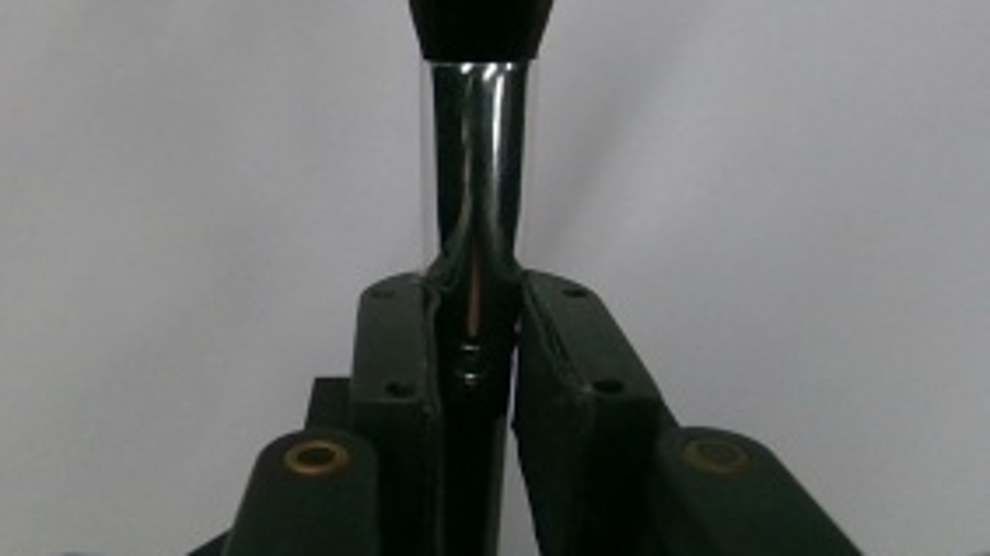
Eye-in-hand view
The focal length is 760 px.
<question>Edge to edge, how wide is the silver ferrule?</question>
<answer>approximately 11 mm</answer>
